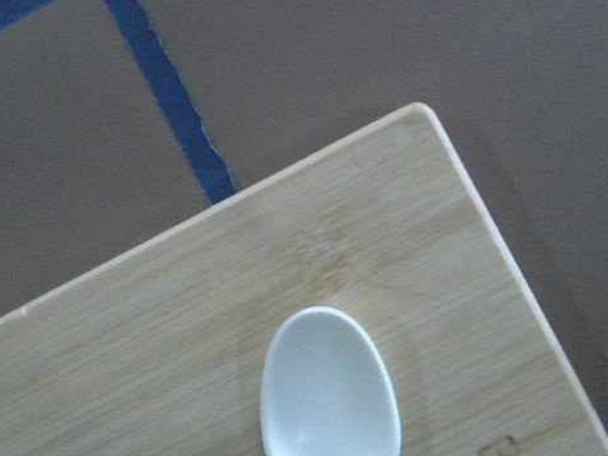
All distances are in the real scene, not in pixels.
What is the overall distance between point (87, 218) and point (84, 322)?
0.032 m

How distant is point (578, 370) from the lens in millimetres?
171

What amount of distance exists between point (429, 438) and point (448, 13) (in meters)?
0.116

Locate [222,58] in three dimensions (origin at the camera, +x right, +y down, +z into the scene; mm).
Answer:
(-24, -49, 172)

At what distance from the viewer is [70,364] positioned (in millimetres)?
157

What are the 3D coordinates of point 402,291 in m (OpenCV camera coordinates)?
(0.025, 0.016, 0.155)

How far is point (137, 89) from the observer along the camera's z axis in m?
0.172

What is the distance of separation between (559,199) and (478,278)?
38mm

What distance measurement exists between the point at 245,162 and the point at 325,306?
4.8cm

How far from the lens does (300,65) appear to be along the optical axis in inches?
6.75

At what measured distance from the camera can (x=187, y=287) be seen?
156 mm

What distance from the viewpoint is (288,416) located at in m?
0.152

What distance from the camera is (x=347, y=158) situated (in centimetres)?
15.6

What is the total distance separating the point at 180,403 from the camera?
15.6 cm

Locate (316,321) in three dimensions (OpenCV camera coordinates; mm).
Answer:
(3, 23, 153)

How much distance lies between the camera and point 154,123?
172mm

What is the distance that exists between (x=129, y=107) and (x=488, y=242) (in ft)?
0.349

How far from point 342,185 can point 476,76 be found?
0.172ft
